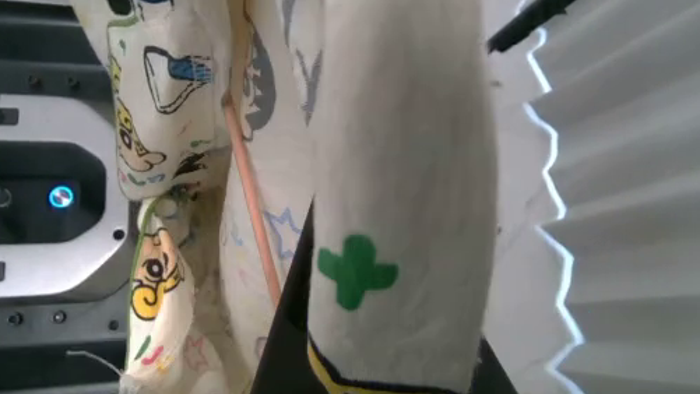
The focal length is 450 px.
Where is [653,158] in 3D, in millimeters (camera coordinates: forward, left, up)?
(1198, -759, 96)

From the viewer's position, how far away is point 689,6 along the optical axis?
3.752 feet

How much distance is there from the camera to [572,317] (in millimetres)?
1337

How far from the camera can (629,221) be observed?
121.4 cm

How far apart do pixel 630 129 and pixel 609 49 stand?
0.802 feet

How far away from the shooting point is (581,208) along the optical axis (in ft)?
4.507

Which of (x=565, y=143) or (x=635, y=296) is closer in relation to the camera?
(x=635, y=296)

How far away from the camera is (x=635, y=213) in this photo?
1.204m

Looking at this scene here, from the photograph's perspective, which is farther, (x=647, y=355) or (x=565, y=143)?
(x=565, y=143)

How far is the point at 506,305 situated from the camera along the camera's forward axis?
50.89 inches

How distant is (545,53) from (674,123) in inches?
19.44

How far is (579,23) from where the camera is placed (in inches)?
56.04

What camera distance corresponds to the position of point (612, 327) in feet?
4.037

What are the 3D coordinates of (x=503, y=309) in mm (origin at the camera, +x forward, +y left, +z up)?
(1287, -422, -311)

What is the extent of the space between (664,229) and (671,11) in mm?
536

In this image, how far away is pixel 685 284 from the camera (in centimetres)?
107.6

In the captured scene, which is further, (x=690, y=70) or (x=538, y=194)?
(x=538, y=194)

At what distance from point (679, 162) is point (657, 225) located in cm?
15.7

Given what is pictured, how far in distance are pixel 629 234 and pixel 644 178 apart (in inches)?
5.81

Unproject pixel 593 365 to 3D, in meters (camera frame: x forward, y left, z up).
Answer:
(1.225, -0.633, -0.441)

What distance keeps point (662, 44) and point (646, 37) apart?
4.8 cm
